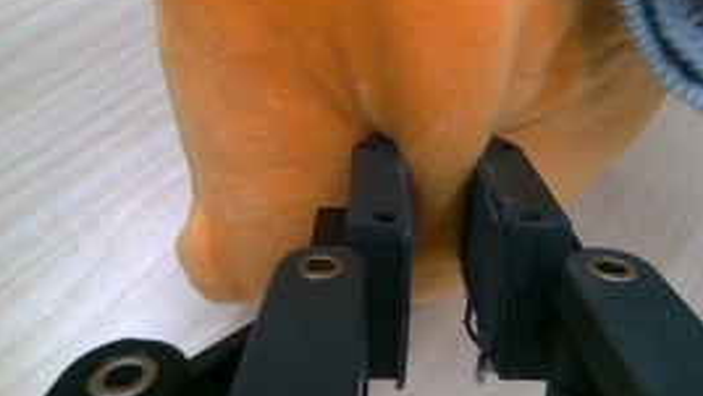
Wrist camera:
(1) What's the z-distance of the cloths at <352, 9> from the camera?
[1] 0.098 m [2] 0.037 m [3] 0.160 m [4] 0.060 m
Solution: [1]
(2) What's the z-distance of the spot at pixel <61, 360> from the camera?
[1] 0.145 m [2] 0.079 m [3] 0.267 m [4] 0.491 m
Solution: [1]
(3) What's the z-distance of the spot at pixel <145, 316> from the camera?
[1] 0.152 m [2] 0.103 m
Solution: [1]
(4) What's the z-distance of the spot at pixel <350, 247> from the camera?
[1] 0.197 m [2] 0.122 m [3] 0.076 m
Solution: [3]
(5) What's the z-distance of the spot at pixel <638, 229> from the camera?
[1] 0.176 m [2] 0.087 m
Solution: [1]
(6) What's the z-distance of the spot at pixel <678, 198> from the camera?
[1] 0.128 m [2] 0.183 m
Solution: [2]
